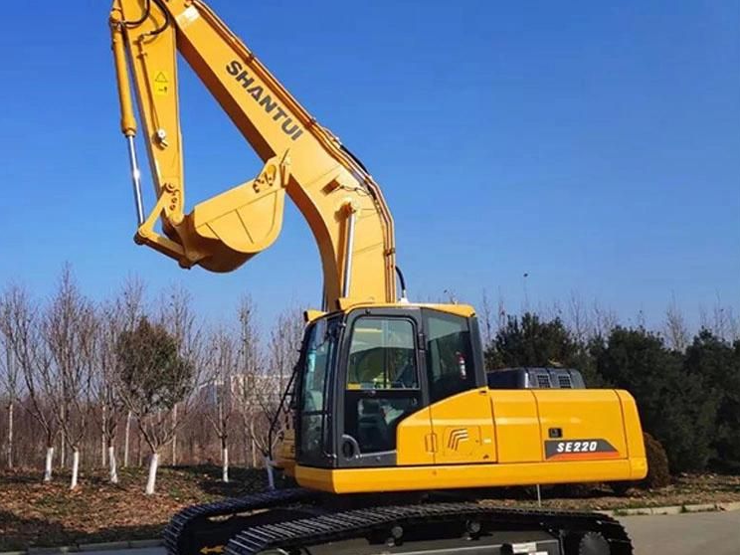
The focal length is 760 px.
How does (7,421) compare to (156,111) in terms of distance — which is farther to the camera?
(7,421)

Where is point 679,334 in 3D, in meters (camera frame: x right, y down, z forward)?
(11.84, 2.19, 29.20)

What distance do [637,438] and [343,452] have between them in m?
2.80

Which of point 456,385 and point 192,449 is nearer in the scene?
point 456,385

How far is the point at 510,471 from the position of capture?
21.2 feet

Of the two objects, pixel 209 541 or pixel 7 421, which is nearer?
pixel 209 541

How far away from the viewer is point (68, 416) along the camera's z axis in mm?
16755

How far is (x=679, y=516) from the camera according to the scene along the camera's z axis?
12879 millimetres

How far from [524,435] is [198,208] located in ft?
11.9

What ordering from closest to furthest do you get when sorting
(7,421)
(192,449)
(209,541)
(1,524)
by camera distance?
(209,541)
(1,524)
(7,421)
(192,449)

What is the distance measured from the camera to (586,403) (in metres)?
6.92

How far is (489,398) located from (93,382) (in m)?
13.0

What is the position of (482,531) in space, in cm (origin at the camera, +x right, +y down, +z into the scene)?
(98, 220, 662)

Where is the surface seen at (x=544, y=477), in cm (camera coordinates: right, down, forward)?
(150, 172, 656)

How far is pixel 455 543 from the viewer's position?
6.41 meters

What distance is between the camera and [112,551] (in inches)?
423

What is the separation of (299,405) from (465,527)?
184 cm

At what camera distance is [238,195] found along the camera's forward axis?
24.6ft

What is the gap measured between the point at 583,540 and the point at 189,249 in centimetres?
459

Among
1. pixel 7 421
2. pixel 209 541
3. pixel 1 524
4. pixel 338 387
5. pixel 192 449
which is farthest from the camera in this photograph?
pixel 192 449

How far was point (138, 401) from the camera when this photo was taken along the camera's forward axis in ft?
56.7

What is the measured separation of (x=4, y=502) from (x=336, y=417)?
1073cm

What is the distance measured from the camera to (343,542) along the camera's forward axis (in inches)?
238
